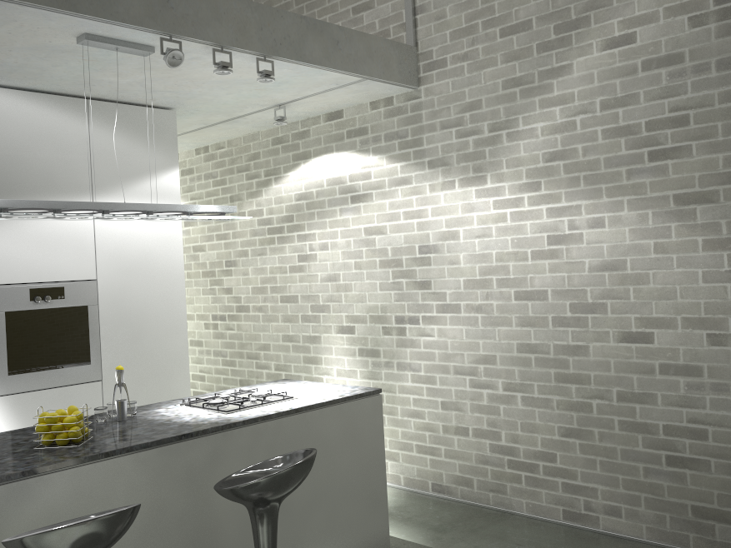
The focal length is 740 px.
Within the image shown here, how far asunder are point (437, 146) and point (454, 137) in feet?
0.54

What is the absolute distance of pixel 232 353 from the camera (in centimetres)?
712

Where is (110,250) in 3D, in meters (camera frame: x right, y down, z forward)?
(-1.80, -0.17, 5.22)

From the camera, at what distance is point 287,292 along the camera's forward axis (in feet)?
21.4

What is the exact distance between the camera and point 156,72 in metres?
4.64

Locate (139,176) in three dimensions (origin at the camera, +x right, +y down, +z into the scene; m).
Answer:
(-1.65, -0.72, 5.40)

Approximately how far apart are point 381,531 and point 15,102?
11.7 feet

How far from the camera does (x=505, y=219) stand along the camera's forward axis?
4.93 metres

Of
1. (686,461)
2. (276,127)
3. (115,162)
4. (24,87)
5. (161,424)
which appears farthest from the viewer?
(276,127)

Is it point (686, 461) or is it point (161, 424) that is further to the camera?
point (686, 461)

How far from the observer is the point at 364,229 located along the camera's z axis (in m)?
5.84

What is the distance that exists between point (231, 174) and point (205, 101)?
160 cm

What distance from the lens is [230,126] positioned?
643 cm

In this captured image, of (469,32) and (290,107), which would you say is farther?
(290,107)

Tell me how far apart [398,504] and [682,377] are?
220 centimetres

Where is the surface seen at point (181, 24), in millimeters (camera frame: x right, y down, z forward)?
(-990, -1342, 3956)

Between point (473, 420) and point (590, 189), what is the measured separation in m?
1.80

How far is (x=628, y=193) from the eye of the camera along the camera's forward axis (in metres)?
4.34

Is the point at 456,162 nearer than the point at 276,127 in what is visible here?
Yes

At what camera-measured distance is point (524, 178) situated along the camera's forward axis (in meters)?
4.81

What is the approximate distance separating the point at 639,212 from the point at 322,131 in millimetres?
2796

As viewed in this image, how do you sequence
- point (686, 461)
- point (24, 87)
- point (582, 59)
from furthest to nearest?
point (24, 87), point (582, 59), point (686, 461)

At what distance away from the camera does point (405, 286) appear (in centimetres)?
557
